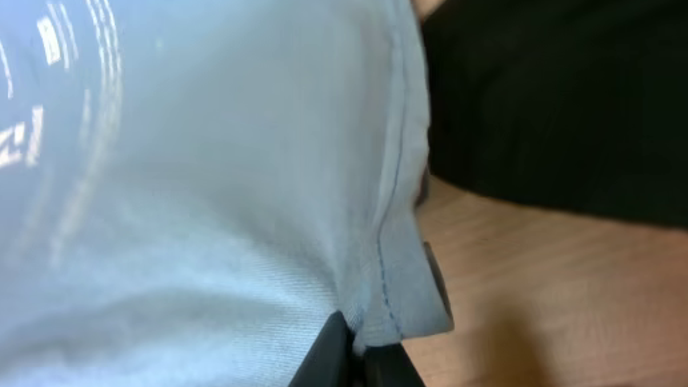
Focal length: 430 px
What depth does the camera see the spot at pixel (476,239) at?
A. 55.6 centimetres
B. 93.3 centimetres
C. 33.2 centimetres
C
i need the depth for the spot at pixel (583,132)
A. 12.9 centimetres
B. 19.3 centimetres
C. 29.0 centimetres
C
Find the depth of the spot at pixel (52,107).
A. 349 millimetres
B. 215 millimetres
A
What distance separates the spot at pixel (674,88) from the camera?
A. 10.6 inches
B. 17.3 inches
A
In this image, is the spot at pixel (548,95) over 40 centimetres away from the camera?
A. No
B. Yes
A
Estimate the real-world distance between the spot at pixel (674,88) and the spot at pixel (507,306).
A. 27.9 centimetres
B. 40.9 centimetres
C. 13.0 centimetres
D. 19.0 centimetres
D
